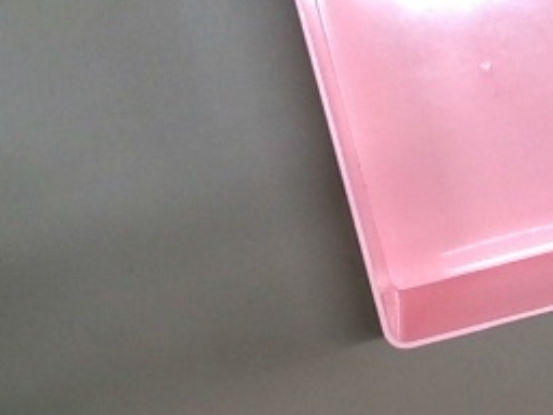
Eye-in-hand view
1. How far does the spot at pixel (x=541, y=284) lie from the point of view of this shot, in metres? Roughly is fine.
The range from the camera to the spot at pixel (x=541, y=284) is 0.58 m.
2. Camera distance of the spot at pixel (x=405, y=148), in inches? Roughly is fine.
Measured from the camera, the spot at pixel (x=405, y=148) is 25 in away.
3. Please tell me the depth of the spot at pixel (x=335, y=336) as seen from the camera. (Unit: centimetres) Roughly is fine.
The spot at pixel (x=335, y=336) lies at roughly 66 cm from the camera.
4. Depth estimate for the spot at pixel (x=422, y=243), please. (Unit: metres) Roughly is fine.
From the lens, the spot at pixel (x=422, y=243) is about 0.64 m away.
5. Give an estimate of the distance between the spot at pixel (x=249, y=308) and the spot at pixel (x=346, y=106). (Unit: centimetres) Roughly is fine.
The distance of the spot at pixel (x=249, y=308) from the spot at pixel (x=346, y=106) is about 17 cm.
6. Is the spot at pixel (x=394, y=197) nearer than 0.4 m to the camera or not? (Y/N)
N
